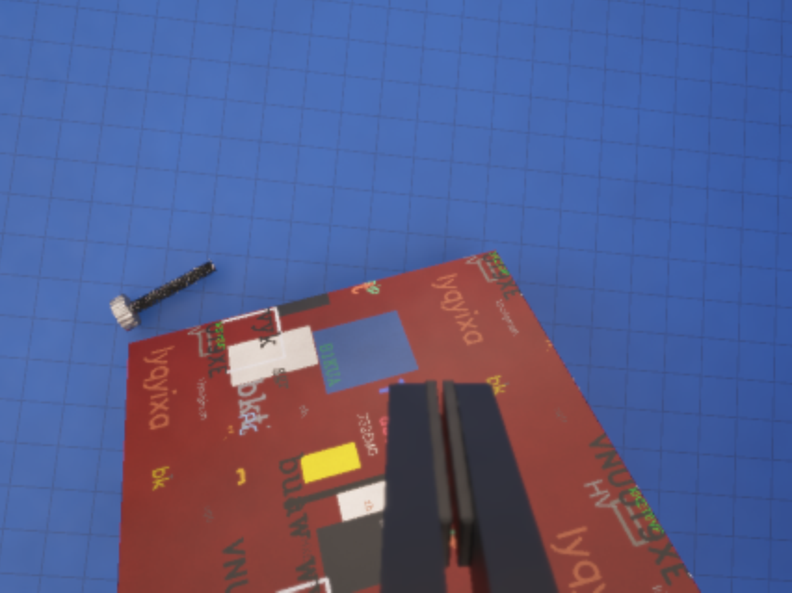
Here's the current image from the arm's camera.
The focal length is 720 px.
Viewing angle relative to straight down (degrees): 7°
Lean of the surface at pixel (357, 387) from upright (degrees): 45°
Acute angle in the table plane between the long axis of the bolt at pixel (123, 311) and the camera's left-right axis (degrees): 29°
